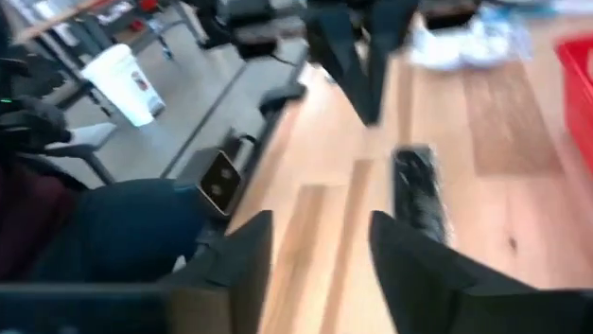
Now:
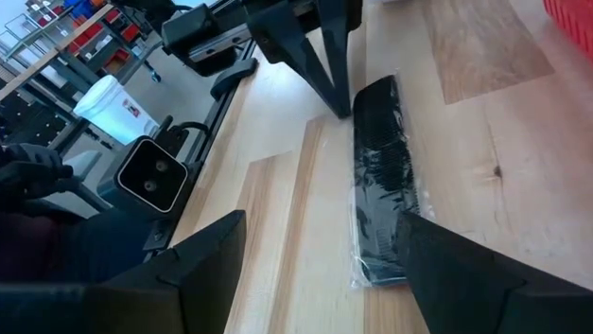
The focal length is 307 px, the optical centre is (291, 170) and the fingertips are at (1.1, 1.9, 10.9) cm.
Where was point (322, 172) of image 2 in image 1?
[367, 213]
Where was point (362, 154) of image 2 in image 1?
[403, 206]
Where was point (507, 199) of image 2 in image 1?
[517, 265]
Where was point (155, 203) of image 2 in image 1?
[219, 206]
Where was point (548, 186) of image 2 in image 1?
[550, 266]
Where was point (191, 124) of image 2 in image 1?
[245, 136]
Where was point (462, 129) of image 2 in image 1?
[487, 201]
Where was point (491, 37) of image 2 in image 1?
[519, 129]
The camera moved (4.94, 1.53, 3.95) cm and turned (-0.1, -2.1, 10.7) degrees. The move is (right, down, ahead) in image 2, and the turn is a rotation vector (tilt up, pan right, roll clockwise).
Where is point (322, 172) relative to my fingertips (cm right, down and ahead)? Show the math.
Same point in image 1: (367, 213)
Lens distortion: small
Corrected for the turn = (367, 213) rotated by (0.1, 2.1, -10.7) degrees = (386, 197)
Shift in x = 386 − 322 = 64 px
Pixels from centre = 386 − 291 = 95 px
Depth = (focal length × move right − pixels from centre × move ahead) / shift = (307 × 4.94 − 95 × 3.95) / 64 = (1516.58 − 375.25) / 64 = 1141.33 / 64 = 17.8 cm
Right of the camera = (x − centre x) × depth / focal length = (322 − 291) × 17.8 / 307 = 1.8 cm
Down from the camera = (y − centre y) × depth / focal length = (172 − 170) × 17.8 / 307 = 0.1 cm
Offset = (right, down, depth) − fingertips = (1.8, 0.1, 17.8) − (1.1, 1.9, 10.9) = (0.7, -1.8, 6.9) cm
Would closing now pinch that exact spot? no
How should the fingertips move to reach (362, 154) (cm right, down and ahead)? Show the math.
Same point in image 1: (403, 206)
Lens distortion: small
Corrected for the turn = (403, 206) rotated by (0.1, 2.1, -10.7) degrees = (421, 183)
Shift in x = 421 − 362 = 59 px
Pixels from centre = 421 − 291 = 130 px
Depth = (focal length × move right − pixels from centre × move ahead) / shift = (307 × 4.94 − 130 × 3.95) / 59 = (1516.58 − 513.5) / 59 = 1003.08 / 59 = 17.0 cm
Right of the camera = (x − centre x) × depth / focal length = (362 − 291) × 17.0 / 307 = 3.9 cm
Down from the camera = (y − centre y) × depth / focal length = (154 − 170) × 17.0 / 307 = -0.9 cm
Offset = (right, down, depth) − fingertips = (3.9, -0.9, 17.0) − (1.1, 1.9, 10.9) = (2.8, -2.8, 6.1) cm
Would closing now pinch that exact spot? no
